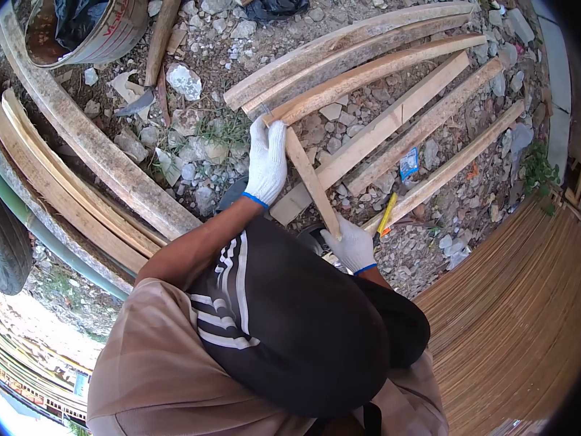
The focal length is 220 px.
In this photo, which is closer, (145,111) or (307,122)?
(145,111)

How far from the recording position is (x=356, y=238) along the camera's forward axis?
495 mm

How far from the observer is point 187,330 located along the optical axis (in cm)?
19.8

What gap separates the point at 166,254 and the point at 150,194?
0.16m

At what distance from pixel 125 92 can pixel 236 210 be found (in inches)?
12.93

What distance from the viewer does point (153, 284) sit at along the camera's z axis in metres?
0.24

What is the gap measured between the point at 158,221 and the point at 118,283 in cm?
18.5

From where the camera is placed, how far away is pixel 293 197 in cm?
53.9

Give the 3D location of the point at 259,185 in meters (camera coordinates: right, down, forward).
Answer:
(-0.049, -0.051, 0.352)

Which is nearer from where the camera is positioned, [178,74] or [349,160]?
[178,74]

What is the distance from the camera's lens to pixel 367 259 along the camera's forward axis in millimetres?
501

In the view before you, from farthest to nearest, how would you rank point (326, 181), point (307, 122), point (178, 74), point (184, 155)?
point (326, 181)
point (307, 122)
point (184, 155)
point (178, 74)

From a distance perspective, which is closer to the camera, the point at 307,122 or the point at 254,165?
the point at 254,165

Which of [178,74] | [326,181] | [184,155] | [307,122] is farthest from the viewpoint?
[326,181]

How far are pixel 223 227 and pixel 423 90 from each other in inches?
22.50

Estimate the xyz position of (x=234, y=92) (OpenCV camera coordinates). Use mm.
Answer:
(-95, -219, 337)

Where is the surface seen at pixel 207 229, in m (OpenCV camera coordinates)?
(-0.127, 0.018, 0.327)

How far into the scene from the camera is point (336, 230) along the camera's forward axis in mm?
537

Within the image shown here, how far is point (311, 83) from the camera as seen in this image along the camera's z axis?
367 millimetres

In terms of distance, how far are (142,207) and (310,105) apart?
381 mm

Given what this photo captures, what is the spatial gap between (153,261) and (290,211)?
340mm

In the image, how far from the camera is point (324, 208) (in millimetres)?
484

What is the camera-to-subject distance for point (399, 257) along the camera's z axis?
92.4 cm
